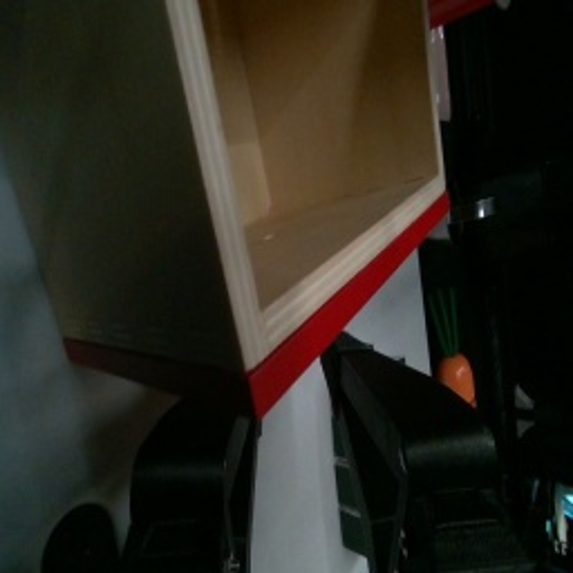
Estimate the distance between the camera and point [162, 464]. Report lengths in cm.
7.1
Give the depth of point [473, 437] relative to the camera. Report lengths in cm.
7.3
Distance of point [164, 520] relative to point [486, 473]? Report lengths in cm.
6.6
Depth reading at point [486, 473]? Report lengths in cm.
7.2
Estimate depth: point [475, 482]. Report lengths in cm.
7.2
